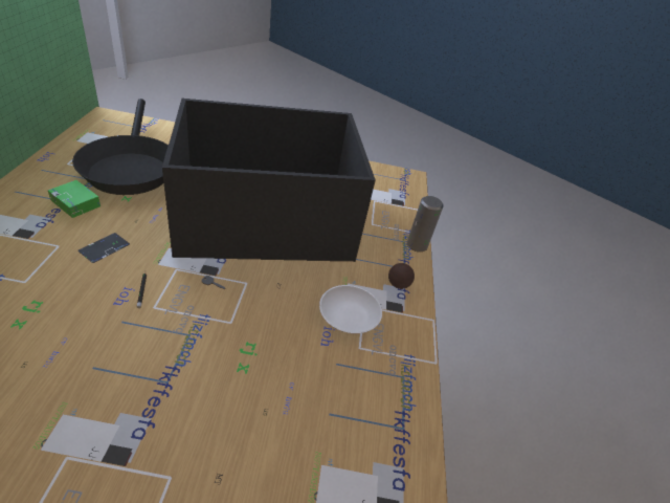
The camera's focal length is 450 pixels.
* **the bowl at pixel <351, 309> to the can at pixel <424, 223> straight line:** 0.28 m
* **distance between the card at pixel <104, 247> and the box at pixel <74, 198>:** 0.16 m
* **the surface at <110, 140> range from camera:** 1.19 m
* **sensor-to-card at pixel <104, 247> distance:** 0.95 m
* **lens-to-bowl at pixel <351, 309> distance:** 0.92 m
